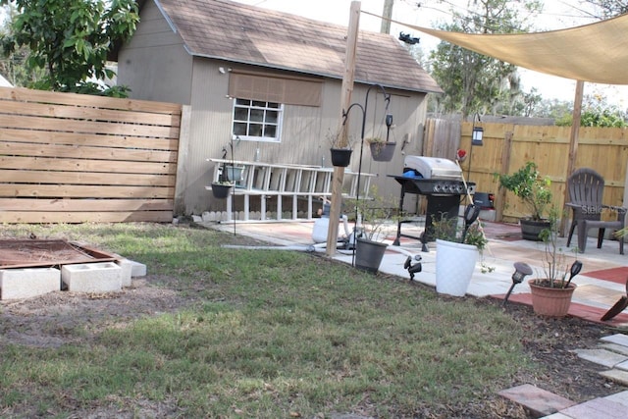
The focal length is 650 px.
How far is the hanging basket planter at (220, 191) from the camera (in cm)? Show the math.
Edge pixels: (211, 187), (231, 187)
Actual span ≈ 30.1 cm
Span in pixels = 231 − 211 = 20 px
Distance = focal length × actual span / span in pixels = 650 × 30.1 / 20 = 978.2 cm
